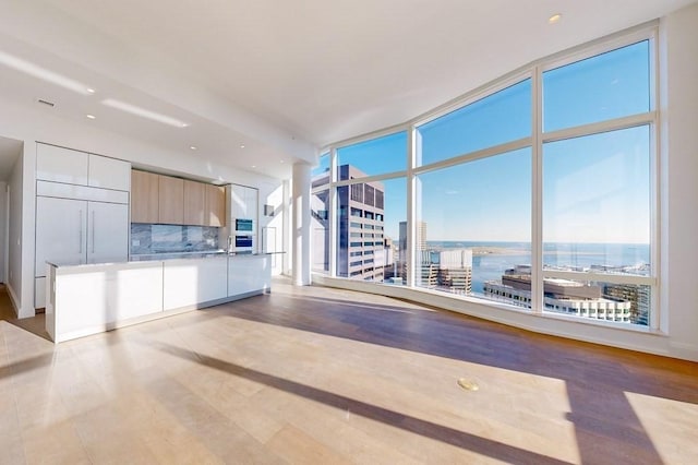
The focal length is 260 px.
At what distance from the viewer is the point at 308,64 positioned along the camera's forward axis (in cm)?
342

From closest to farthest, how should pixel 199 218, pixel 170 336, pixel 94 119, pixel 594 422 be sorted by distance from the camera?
1. pixel 594 422
2. pixel 170 336
3. pixel 94 119
4. pixel 199 218

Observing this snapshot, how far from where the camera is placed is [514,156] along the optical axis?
3.82 m

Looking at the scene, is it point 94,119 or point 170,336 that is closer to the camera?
point 170,336

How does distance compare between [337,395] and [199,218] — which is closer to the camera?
[337,395]

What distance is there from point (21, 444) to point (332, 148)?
6.25m

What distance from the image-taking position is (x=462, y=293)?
448cm

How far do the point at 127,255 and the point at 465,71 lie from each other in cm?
638

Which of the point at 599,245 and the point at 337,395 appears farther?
the point at 599,245

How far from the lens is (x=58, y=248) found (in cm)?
404

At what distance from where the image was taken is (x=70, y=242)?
13.6 feet

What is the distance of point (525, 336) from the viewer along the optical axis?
329cm

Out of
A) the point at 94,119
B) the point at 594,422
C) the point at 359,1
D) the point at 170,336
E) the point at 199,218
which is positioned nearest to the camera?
the point at 594,422

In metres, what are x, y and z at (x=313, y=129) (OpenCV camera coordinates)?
(-0.74, -2.15, 5.44)

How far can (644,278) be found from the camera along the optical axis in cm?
292

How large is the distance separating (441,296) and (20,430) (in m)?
4.72

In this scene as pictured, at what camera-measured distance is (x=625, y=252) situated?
10.0ft

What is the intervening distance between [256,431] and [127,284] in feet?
9.60

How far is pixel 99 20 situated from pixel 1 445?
3651 mm

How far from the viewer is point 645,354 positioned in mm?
2814

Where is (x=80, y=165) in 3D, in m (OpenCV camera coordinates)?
(-4.37, -1.09, 4.25)

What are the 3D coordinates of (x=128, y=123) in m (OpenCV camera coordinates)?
(-3.46, -1.70, 4.09)

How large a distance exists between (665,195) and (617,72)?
5.08ft
